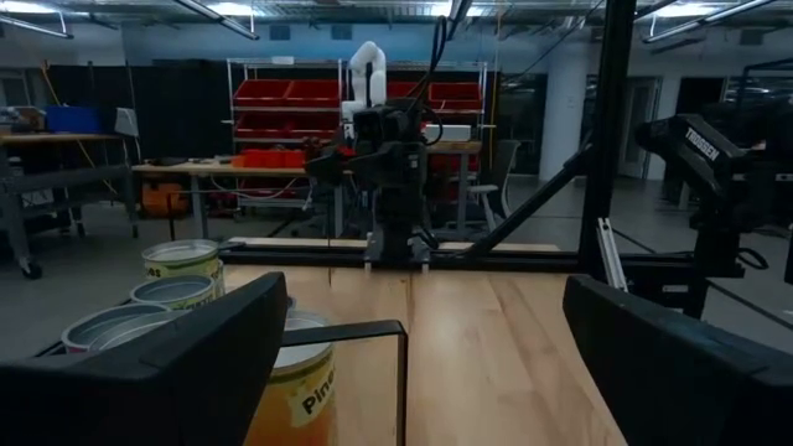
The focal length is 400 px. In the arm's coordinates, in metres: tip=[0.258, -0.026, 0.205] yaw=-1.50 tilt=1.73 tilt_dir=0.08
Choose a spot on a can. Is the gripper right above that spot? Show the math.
Can: at (295, 413)
Where the gripper would land: below the picture
Offset right in the picture ≈ -0.064 m
Offset up in the picture ≈ 0.095 m
Picture right, in the arm's axes = (cos(yaw), sin(yaw)) = (cos(-1.50), sin(-1.50)) = (0.071, -0.997)
Picture up, in the arm's axes = (-sin(yaw), cos(yaw)) = (0.997, 0.071)
Move = offset right × picture right + offset up × picture up = -0.064 × (0.071, -0.997) + 0.095 × (0.997, 0.071) = (0.090, 0.071) m
Target = tip + move = (0.258, -0.026) + (0.090, 0.071) = (0.348, 0.045) m
Length of the move = √(0.090² + 0.071²) = 0.115 m
Lined up (within 0.02 m)? 0.115 ≥ 0.02, so no
